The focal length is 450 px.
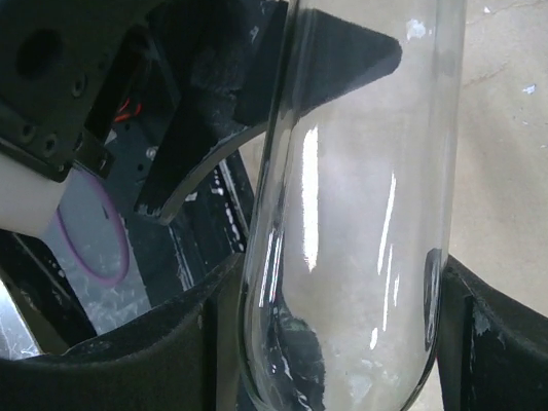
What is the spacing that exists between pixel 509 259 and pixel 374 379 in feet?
0.726

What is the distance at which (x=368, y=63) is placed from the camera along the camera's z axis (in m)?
0.131

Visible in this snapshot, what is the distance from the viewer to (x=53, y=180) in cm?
14.7

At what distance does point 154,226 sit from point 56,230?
0.123 metres

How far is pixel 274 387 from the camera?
117 millimetres

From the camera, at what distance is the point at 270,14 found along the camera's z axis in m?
0.180

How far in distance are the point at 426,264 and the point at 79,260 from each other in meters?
0.416

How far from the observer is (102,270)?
1.494ft

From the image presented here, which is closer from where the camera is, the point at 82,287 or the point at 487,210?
the point at 487,210

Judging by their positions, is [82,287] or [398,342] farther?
[82,287]

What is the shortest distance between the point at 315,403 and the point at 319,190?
5.7 centimetres

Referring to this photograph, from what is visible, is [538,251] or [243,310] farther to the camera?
[538,251]

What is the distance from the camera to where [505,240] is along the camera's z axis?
0.290 m

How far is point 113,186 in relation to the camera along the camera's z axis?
44.6 cm

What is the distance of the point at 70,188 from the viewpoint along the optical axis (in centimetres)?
47.2

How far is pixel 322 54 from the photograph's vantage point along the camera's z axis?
134 millimetres

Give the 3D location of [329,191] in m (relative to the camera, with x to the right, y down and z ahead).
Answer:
(0.016, -0.004, 0.126)

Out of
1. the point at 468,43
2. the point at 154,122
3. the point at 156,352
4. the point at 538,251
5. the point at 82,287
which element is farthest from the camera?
the point at 82,287

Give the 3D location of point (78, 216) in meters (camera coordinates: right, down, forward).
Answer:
(-0.187, 0.011, 0.468)

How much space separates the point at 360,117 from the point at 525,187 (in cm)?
21.3

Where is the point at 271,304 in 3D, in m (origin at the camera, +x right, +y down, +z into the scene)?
(0.000, 0.027, 0.122)

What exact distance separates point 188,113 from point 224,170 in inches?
8.73

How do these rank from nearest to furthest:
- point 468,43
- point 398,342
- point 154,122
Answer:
point 398,342 → point 468,43 → point 154,122
